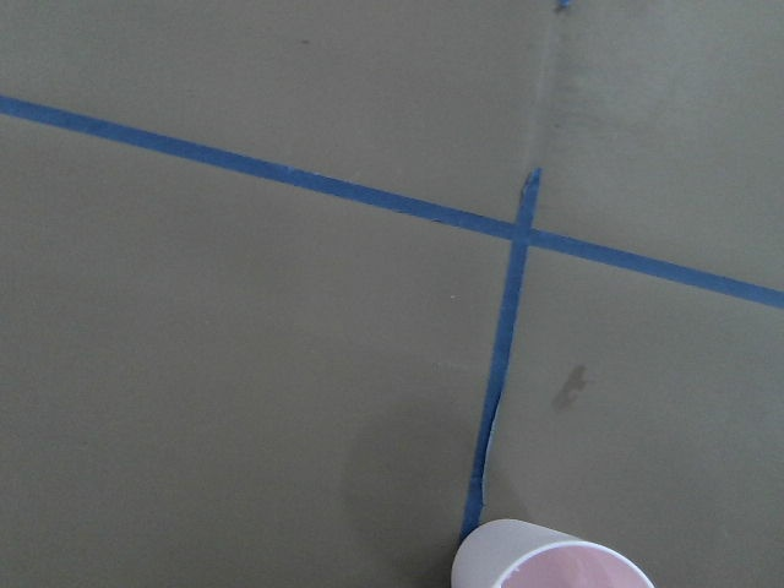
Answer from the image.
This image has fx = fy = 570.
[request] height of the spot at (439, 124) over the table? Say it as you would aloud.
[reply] Zero inches.
